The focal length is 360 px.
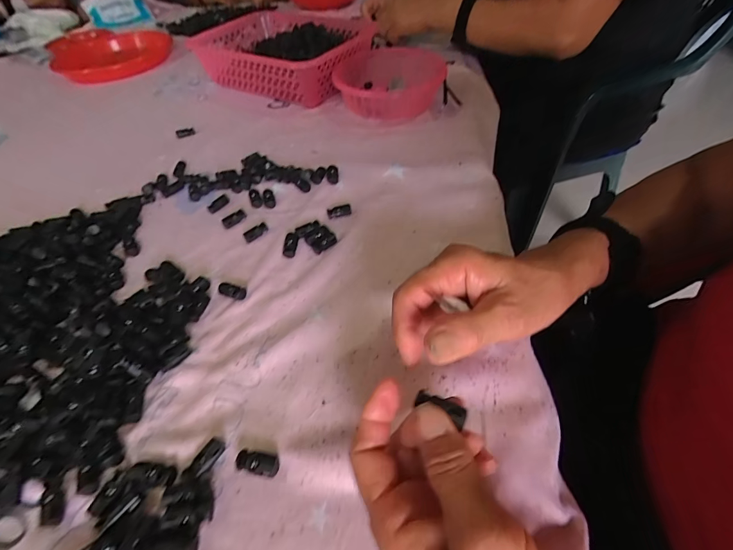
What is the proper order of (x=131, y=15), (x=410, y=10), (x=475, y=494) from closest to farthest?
(x=475, y=494)
(x=410, y=10)
(x=131, y=15)

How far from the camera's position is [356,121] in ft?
1.731

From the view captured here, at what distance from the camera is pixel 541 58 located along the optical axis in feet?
1.973

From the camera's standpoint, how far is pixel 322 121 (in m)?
0.537

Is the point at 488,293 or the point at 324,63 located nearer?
the point at 488,293

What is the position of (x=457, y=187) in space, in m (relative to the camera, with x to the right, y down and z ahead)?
(0.104, -0.100, 0.407)

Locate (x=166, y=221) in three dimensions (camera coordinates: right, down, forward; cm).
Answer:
(-23.1, -6.1, 41.2)

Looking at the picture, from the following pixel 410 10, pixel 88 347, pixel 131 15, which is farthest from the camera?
pixel 131 15

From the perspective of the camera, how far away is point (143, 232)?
399mm

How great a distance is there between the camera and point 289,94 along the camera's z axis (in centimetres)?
56.7

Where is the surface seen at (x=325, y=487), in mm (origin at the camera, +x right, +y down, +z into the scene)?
(-26, 134, 226)

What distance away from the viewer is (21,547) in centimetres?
21.6

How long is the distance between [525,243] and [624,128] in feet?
0.864

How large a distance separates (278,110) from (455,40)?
0.374 m

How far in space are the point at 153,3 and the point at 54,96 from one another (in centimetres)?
43.3

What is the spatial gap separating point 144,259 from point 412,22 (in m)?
0.612

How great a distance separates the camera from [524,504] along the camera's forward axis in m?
0.212

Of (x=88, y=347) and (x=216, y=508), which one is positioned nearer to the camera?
(x=216, y=508)

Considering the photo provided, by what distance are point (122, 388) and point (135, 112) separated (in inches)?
23.55

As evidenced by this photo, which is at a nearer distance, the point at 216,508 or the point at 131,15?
the point at 216,508

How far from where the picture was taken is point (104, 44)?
30.21 inches

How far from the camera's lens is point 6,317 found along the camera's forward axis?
12.25 inches

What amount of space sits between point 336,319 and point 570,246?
189mm
